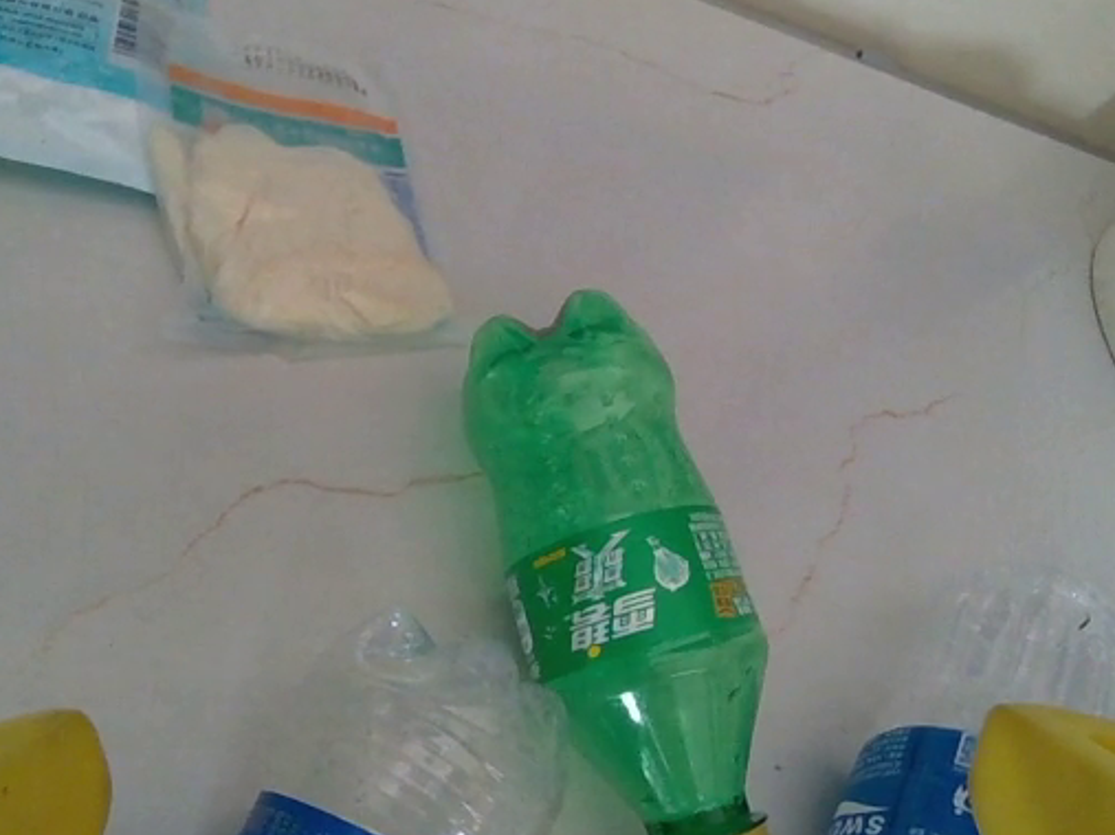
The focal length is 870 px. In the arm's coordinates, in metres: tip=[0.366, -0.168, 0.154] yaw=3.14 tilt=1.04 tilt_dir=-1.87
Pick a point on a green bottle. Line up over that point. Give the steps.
Green bottle: pixel (625, 587)
Going straight down, the gripper lands at: (346, 823)
Error right in the picture ≈ 0.061 m
Error up in the picture ≈ 0.052 m
Picture right, in the arm's axes = (cos(yaw), sin(yaw)) = (cos(3.14), sin(3.14)) = (-1.000, 0.002)
Picture up, in the arm's axes = (-sin(yaw), cos(yaw)) = (-0.002, -1.000)
Move = error right × picture right + error up × picture up = 0.061 × (-1.000, 0.002) + 0.052 × (-0.002, -1.000) = (-0.061, -0.052) m
Goal = tip + move = (0.366, -0.168) + (-0.061, -0.052) = (0.305, -0.220) m
Length of the move = √((-0.061)² + (-0.052)²) = 0.080 m
Lined up already (within 0.02 m)? 0.080 ≥ 0.02, so no
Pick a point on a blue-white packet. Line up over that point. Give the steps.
Blue-white packet: pixel (29, 14)
Going straight down, the gripper lands at: (346, 823)
Error right in the picture ≈ -0.105 m
Error up in the picture ≈ 0.215 m
Picture right, in the arm's axes = (cos(yaw), sin(yaw)) = (cos(3.14), sin(3.14)) = (-1.000, 0.002)
Picture up, in the arm's axes = (-sin(yaw), cos(yaw)) = (-0.002, -1.000)
Move = error right × picture right + error up × picture up = -0.105 × (-1.000, 0.002) + 0.215 × (-0.002, -1.000) = (0.105, -0.215) m
Goal = tip + move = (0.366, -0.168) + (0.105, -0.215) = (0.471, -0.383) m
Length of the move = √(0.105² + (-0.215)²) = 0.239 m
Lined up already (within 0.02 m)? 0.239 ≥ 0.02, so no
